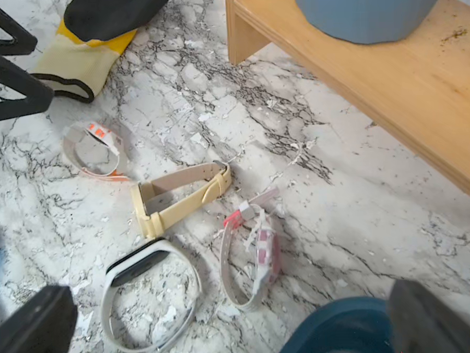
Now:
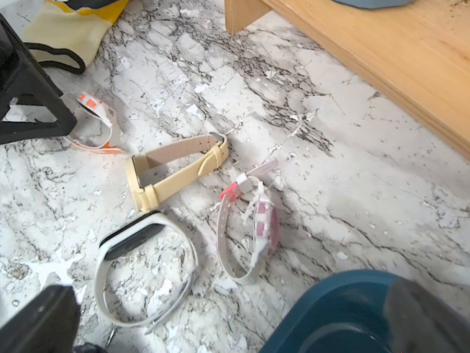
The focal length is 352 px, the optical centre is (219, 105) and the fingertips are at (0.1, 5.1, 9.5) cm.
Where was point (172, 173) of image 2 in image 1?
[176, 200]
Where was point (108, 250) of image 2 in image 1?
[114, 277]
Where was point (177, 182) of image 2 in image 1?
[182, 209]
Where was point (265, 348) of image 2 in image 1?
out of view
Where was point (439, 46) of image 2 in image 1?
[431, 79]
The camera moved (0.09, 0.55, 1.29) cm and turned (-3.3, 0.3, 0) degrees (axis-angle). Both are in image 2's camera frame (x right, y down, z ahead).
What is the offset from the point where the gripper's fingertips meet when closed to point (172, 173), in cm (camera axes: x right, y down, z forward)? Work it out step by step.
Match in image 1: (176, 200)
Lens distortion: small
Corrected for the turn = (176, 200) rotated by (3.3, -0.3, 0) degrees = (175, 179)
Disparity in y = 179 − 173 = 6 px, too small to triangulate
Depth ≈ 27.7 cm
Right of the camera ≈ -3.7 cm
Down from the camera ≈ 5.0 cm
From the fingertips = (right, down, depth) − fingertips = (-3.7, 5.0, 27.7) − (0.1, 5.1, 9.5) = (-3.8, -0.1, 18.2) cm
Would closing now pinch that exact spot? no
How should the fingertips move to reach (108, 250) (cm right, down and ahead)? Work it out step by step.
Match in image 1: (114, 277)
Lens distortion: small
Corrected for the turn = (114, 277) rotated by (3.3, -0.3, 0) degrees = (115, 253)
Disparity in x = 115 − 108 = 7 px, too small to triangulate
Depth ≈ 22.9 cm
Right of the camera ≈ -7.3 cm
Down from the camera ≈ 8.9 cm
From the fingertips = (right, down, depth) − fingertips = (-7.3, 8.9, 22.9) − (0.1, 5.1, 9.5) = (-7.4, 3.8, 13.4) cm
Would closing now pinch that exact spot? no
